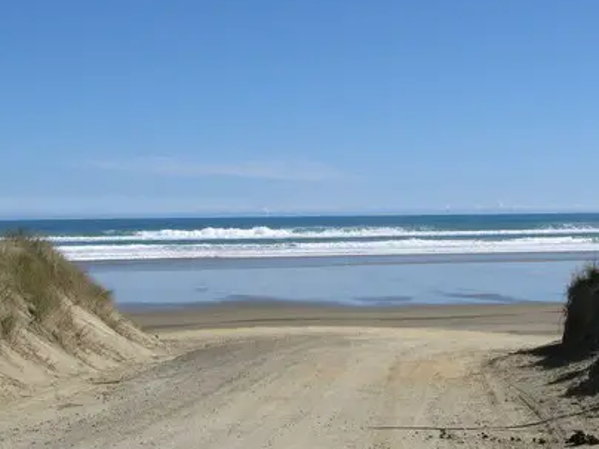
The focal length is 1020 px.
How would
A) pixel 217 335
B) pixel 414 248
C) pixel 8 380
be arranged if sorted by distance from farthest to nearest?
pixel 414 248
pixel 217 335
pixel 8 380

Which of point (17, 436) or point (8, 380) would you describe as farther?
point (8, 380)

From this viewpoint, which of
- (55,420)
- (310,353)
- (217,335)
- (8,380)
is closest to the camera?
(55,420)

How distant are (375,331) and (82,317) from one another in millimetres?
7262

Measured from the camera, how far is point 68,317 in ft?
55.3

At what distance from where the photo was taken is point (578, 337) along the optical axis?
14278mm

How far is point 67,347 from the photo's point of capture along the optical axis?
52.4 ft

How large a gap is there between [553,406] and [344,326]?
14.7 m

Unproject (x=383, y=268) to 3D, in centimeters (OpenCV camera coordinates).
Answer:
(398, 211, 4828)

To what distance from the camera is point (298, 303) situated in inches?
1262

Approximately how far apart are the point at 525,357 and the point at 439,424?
227 inches

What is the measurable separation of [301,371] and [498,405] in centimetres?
377

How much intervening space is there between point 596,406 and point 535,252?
52907mm

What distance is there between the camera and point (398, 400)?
11.2 metres

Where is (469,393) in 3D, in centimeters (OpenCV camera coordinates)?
(196, 195, 1170)

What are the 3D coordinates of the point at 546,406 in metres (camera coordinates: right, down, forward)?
(2.58, 1.91, 10.56)

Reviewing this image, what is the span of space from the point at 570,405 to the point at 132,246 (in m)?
62.5

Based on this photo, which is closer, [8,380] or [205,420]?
[205,420]

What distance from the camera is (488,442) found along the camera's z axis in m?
8.78

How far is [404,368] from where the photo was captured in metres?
14.3

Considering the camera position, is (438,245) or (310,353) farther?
(438,245)

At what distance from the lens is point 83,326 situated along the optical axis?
684 inches

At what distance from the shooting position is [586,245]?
67230 mm
